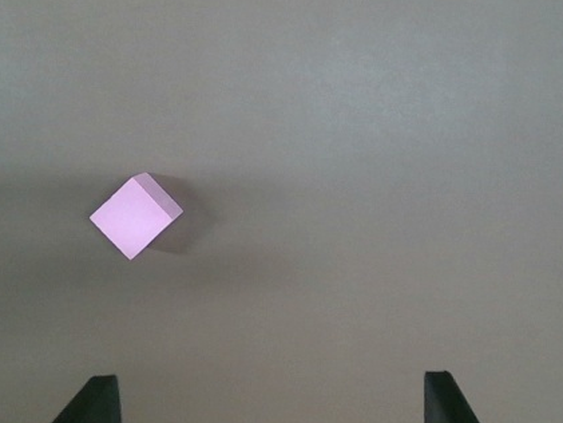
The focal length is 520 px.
Kindly provide the distance between pixel <266, 232> and the loose pink cube at <138, 216>. Answer in m. Tell me briefly.
roughly 0.142 m
If you measured straight from pixel <297, 32> to pixel <409, 3> with a ruler, what would you get (m)? Answer in a sentence.
That's roughly 0.125 m.
I want to know how far the loose pink cube at <138, 216> is from the camera. Answer in m. Answer in a sentence.
Its depth is about 0.527 m.
Please verify whether the lens is less than 1 m from pixel <351, 317>. Reply YES or NO.
YES
